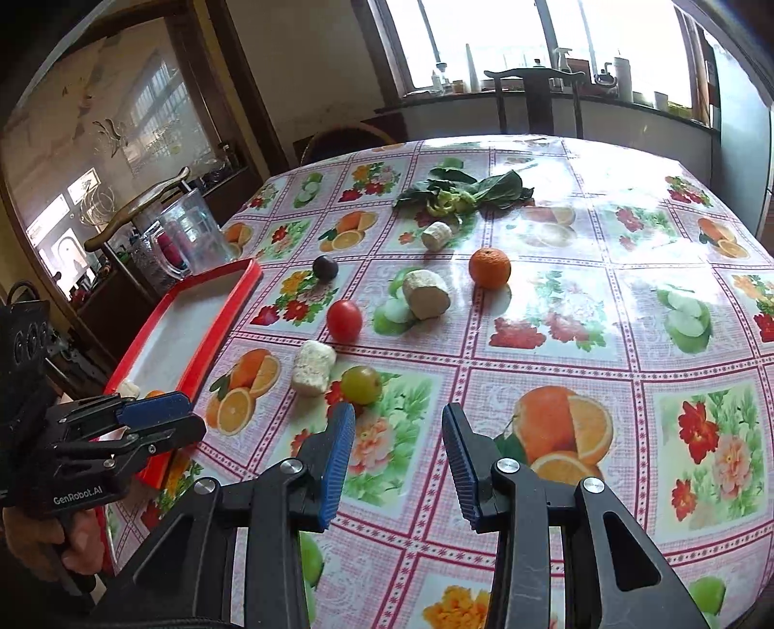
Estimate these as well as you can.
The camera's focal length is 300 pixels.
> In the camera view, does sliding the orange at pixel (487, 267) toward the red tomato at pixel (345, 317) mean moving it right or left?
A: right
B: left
B
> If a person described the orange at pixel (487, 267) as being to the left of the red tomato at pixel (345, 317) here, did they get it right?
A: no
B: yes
A
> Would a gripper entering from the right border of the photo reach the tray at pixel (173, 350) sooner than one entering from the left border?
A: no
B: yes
A
